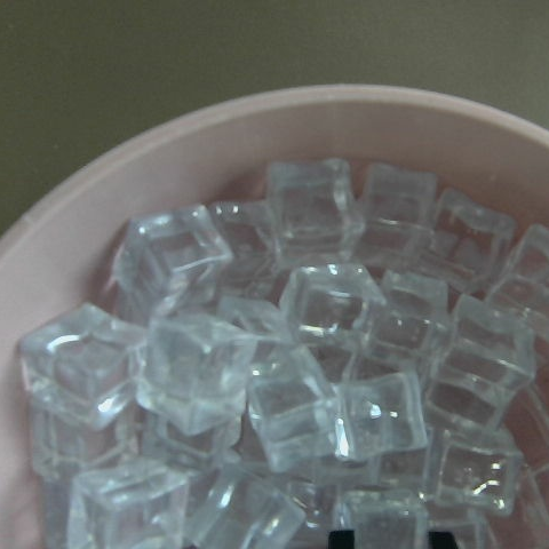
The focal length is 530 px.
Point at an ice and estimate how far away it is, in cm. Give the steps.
Position in the image: (129, 506)
Opposite edges: (71, 503), (185, 503)
Apparent size = 185 − 71 = 114 px
Real size ≈ 2.8 cm
Distance = focal length × real size ÷ apparent size = 530 × 2.8 ÷ 114 = 13.0 cm
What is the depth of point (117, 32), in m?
0.200
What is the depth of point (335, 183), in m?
0.146
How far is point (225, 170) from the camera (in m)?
0.132
